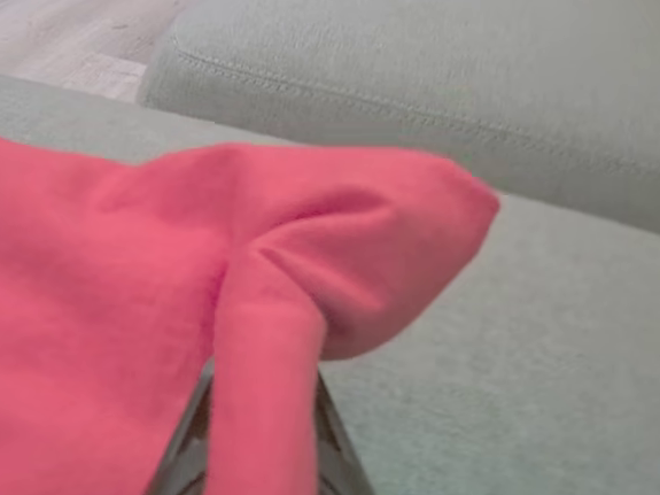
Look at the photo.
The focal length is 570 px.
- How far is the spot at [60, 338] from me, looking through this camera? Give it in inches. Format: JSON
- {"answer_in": 4.1}
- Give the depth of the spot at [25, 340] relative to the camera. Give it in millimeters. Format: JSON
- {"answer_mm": 101}
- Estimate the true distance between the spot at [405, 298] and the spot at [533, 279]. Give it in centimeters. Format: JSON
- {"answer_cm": 15.5}
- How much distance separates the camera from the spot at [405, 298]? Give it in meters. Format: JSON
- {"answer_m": 0.104}
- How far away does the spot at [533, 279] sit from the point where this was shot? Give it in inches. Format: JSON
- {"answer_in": 9.6}
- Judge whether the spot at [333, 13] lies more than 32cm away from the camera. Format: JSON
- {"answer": true}
